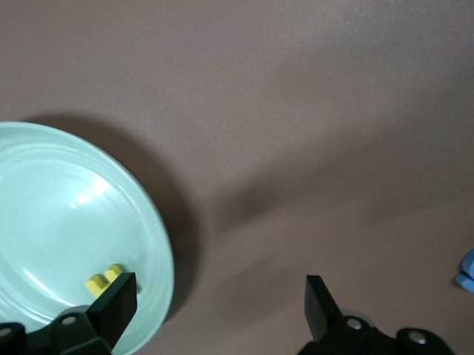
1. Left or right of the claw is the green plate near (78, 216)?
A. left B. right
A
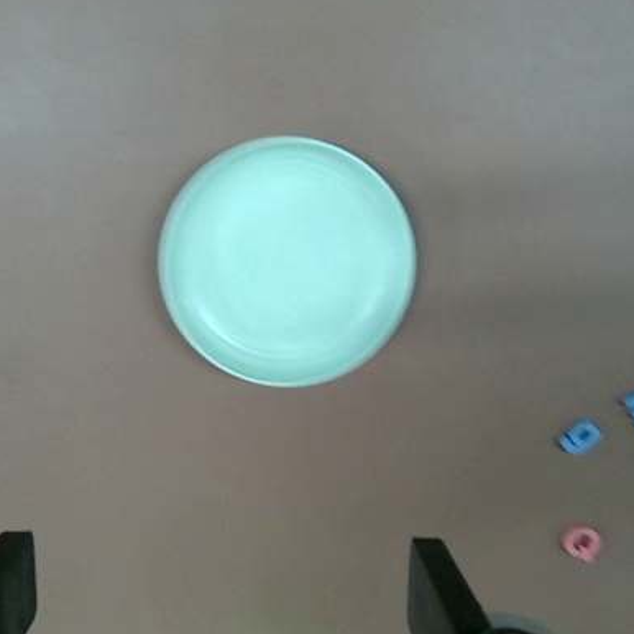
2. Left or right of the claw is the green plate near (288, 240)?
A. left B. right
B
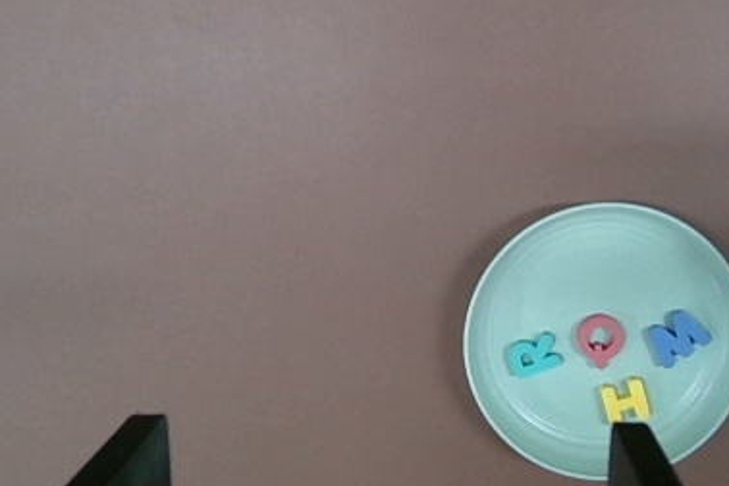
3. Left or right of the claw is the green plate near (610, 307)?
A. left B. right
B
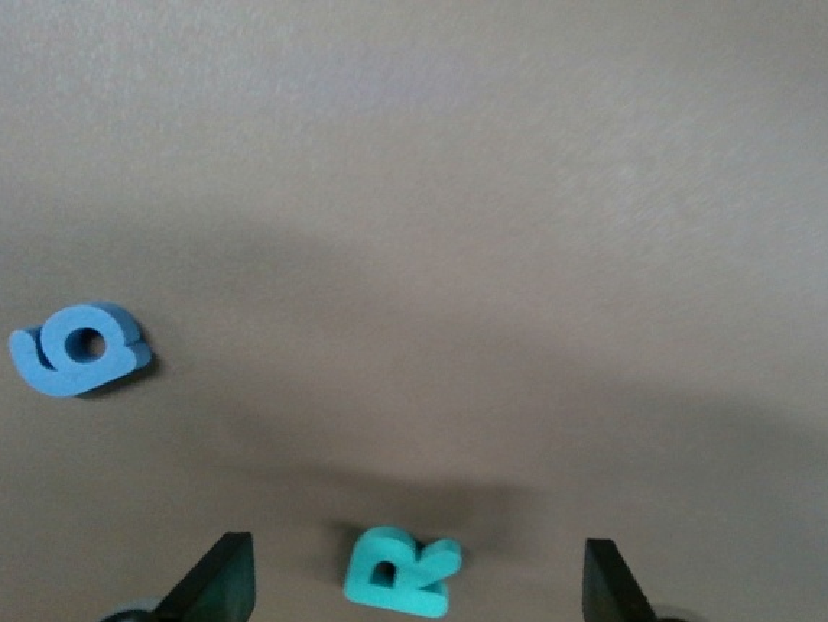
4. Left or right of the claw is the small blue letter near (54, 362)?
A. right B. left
B
